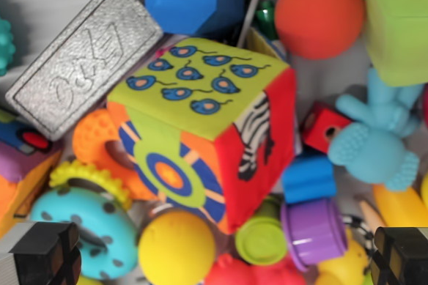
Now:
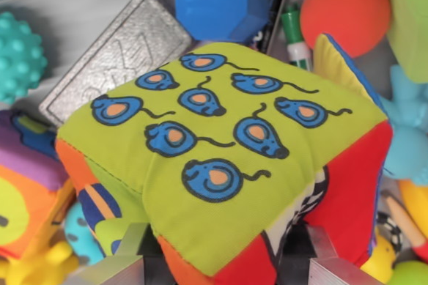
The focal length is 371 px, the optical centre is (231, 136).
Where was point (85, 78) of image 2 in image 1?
[53, 67]
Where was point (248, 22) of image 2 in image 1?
[219, 17]
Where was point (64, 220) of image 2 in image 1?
[29, 213]
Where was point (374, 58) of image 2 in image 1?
[351, 60]
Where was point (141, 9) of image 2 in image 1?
out of view
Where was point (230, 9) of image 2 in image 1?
[200, 2]
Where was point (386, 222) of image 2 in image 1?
[360, 226]
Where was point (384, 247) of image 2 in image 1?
[356, 252]
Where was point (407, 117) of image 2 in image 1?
[381, 121]
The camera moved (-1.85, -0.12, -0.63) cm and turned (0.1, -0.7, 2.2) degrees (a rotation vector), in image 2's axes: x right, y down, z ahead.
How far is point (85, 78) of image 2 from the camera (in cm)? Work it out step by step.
Match in image 1: (53, 67)
Lens distortion: small
Corrected for the turn = (53, 67) rotated by (-0.1, 0.7, -2.2) degrees = (56, 75)
Parallax in x = 56 - 85 = -29 px
Pixels from centre = 56 - 231 = -175 px
Depth = (focal length × move right - pixels from centre × move ahead) / parallax = (371 × (-1.85) - (-175) × (-0.63)) / (-29) = (-686.35 - 110.25) / (-29) = -796.6 / (-29) = 27.5 cm
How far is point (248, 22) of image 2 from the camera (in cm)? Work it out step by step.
Match in image 1: (219, 17)
Lens distortion: small
Corrected for the turn = (219, 17) rotated by (-0.1, 0.7, -2.2) degrees = (219, 18)
Parallax in x = 219 - 248 = -29 px
Pixels from centre = 219 - 231 = -12 px
Depth = (focal length × move right - pixels from centre × move ahead) / parallax = (371 × (-1.85) - (-12) × (-0.63)) / (-29) = (-686.35 - 7.56) / (-29) = -693.91 / (-29) = 23.9 cm
